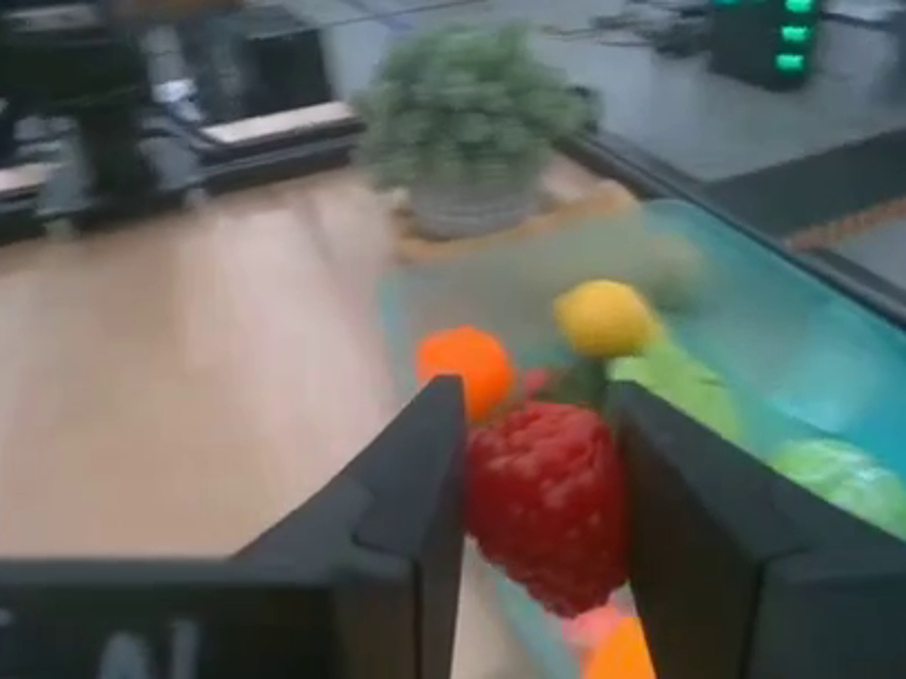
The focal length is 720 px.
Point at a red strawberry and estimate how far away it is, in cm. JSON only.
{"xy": [545, 495], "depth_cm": 9.1}
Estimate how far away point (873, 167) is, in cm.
269.0
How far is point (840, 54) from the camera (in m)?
3.676
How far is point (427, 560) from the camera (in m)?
0.066
